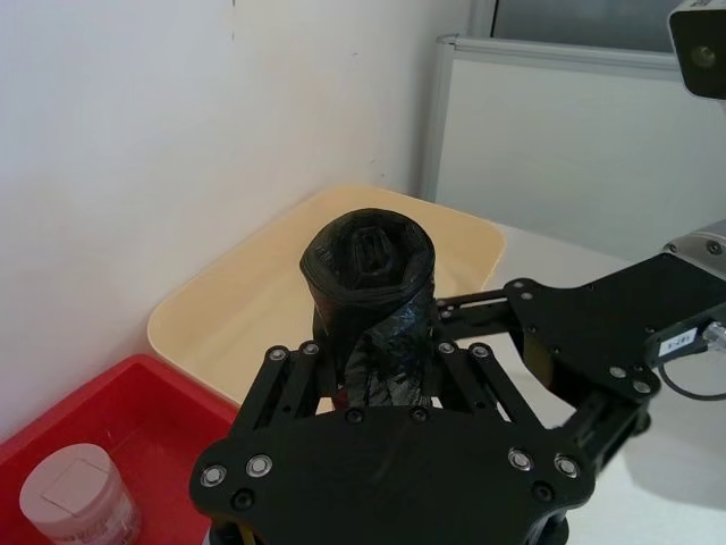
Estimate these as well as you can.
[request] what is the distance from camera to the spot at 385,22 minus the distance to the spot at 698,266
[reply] Approximately 17 inches.
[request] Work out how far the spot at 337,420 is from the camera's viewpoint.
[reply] Approximately 5 inches.
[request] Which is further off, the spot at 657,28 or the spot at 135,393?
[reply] The spot at 657,28.
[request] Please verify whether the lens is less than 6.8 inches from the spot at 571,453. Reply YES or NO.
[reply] YES.
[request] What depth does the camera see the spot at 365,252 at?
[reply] Approximately 6 inches.
